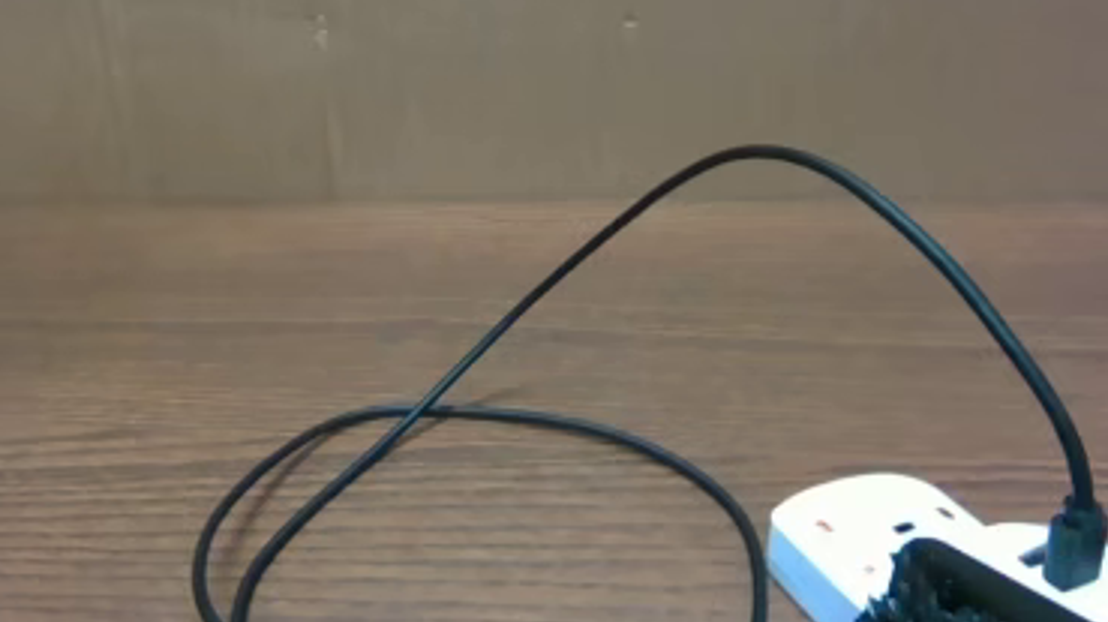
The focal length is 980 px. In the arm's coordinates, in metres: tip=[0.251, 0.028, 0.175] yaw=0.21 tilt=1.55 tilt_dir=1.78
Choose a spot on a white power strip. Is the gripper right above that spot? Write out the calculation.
White power strip: pixel (854, 518)
Spot straight below the gripper: below the image
Offset right in the image ≈ 0.130 m
Offset up in the image ≈ 0.174 m
Image right, in the arm's axes = (cos(yaw), sin(yaw)) = (cos(0.21), sin(0.21)) = (0.978, 0.208)
Image up, in the arm's axes = (-sin(yaw), cos(yaw)) = (-0.208, 0.978)
Move = offset right * image right + offset up * image up = 0.130 * (0.978, 0.208) + 0.174 * (-0.208, 0.978) = (0.091, 0.197) m
New position = tip + move = (0.251, 0.028) + (0.091, 0.197) = (0.342, 0.225) m
Length of the move = sqrt(0.091^2 + 0.197^2) = 0.217 m
Lined up (within 0.02 m)? 0.217 >= 0.02, so no
